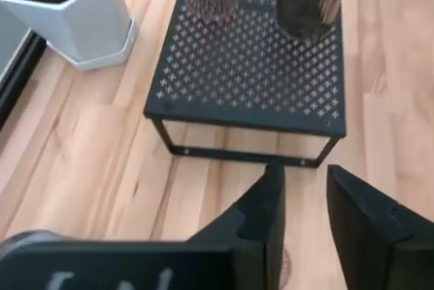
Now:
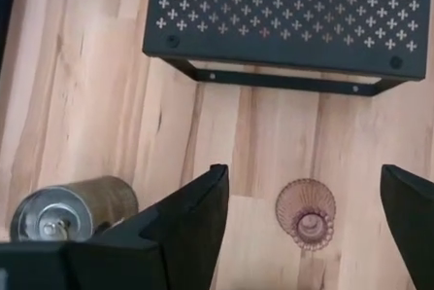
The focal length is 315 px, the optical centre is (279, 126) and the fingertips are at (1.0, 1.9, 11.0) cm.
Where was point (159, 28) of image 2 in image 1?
[158, 98]
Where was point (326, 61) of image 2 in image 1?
[277, 123]
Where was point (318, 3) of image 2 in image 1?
[272, 87]
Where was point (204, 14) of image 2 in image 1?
[192, 90]
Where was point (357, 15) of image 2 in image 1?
[298, 95]
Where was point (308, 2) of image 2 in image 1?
[264, 86]
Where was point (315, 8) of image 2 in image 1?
[269, 89]
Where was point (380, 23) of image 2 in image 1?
[313, 100]
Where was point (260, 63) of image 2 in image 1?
[231, 124]
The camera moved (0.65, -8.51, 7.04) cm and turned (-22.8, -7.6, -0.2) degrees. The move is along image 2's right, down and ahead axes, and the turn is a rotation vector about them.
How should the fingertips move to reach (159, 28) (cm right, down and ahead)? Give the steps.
In image 1: (158, 98)
Lens distortion: small
With the camera's turn undone = (158, 98) rotated by (22.8, 7.6, 0.2) degrees = (193, -37)
Disparity in y = -37 − 28 = -65 px
Pixels from centre = -37 − 126 = -163 px
Depth = (focal length × move down − pixels from centre × move ahead) ÷ disparity = (315 × (-8.51) − (-163) × 7.04) ÷ (-65) = (-2680.65 − (-1147.52)) ÷ (-65) = -1533.13 ÷ (-65) = 23.6 cm
Right of the camera = (x − centre x) × depth ÷ focal length = (159 − 279) × 23.6 ÷ 315 = -9.0 cm
Down from the camera = (y − centre y) × depth ÷ focal length = (28 − 126) × 23.6 ÷ 315 = -7.3 cm
From the fingertips = (right, down, depth) − fingertips = (-9.0, -7.3, 23.6) − (1.0, 1.9, 11.0) = (-10.0, -9.2, 12.6) cm
Would closing now pinch that exact spot? no
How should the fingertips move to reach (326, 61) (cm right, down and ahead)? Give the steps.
In image 1: (277, 123)
Lens distortion: small
With the camera's turn undone = (277, 123) rotated by (22.8, 7.6, 0.2) degrees = (322, -11)
Disparity in y = -11 − 61 = -72 px
Pixels from centre = -11 − 126 = -137 px
Depth = (focal length × move down − pixels from centre × move ahead) ÷ disparity = (315 × (-8.51) − (-137) × 7.04) ÷ (-72) = (-2680.65 − (-964.48)) ÷ (-72) = -1716.17 ÷ (-72) = 23.8 cm
Right of the camera = (x − centre x) × depth ÷ focal length = (326 − 279) × 23.8 ÷ 315 = 3.6 cm
Down from the camera = (y − centre y) × depth ÷ focal length = (61 − 126) × 23.8 ÷ 315 = -4.9 cm
From the fingertips = (right, down, depth) − fingertips = (3.6, -4.9, 23.8) − (1.0, 1.9, 11.0) = (2.6, -6.8, 12.8) cm
Would closing now pinch that exact spot? no
